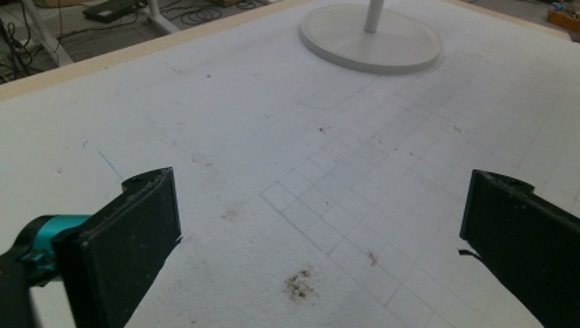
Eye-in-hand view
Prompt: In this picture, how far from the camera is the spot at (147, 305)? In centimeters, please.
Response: 17.7

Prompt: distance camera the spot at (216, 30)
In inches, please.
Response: 17.2

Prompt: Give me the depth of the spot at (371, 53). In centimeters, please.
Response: 39.4

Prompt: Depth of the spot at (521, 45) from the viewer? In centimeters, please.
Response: 47.3

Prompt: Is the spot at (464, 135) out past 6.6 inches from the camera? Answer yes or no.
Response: Yes.

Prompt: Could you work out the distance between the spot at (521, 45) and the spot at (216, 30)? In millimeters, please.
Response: 482

